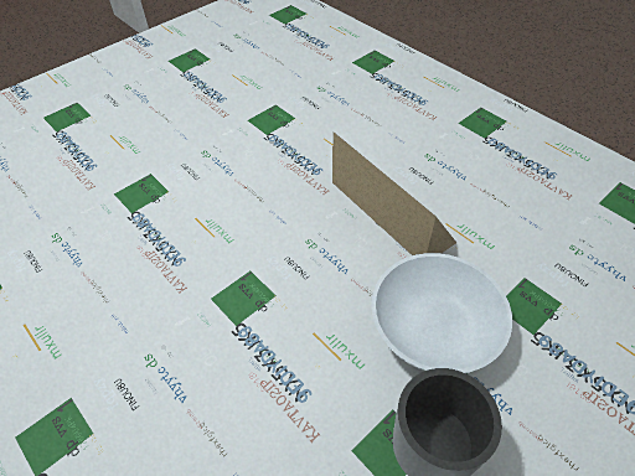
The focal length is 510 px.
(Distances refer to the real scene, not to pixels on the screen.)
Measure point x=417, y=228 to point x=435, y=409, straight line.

13.2 cm

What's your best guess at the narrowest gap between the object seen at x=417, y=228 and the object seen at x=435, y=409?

11.0 cm

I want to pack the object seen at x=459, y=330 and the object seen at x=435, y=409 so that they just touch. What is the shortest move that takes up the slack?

0.7 cm

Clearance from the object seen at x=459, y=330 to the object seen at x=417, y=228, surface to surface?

0.9 cm

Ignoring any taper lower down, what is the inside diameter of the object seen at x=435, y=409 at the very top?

4.8 cm

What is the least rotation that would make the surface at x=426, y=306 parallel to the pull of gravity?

90 deg

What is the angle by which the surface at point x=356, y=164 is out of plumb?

0 deg

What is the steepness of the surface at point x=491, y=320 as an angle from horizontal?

54 deg

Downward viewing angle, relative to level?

51 deg

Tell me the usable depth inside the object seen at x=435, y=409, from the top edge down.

4.6 cm

